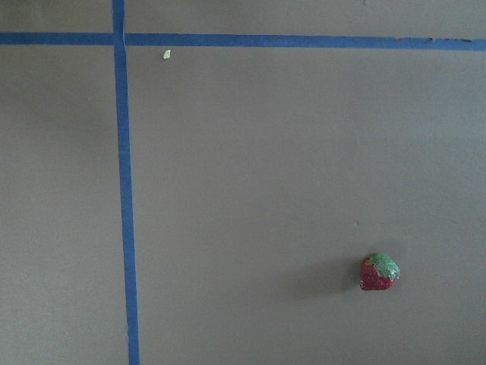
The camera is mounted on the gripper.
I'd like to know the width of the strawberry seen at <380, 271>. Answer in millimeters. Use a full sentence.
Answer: The real width of the strawberry seen at <380, 271> is roughly 33 millimeters.
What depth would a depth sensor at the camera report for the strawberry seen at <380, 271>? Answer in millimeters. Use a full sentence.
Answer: Judging by eye, the strawberry seen at <380, 271> is 302 millimeters from the camera.
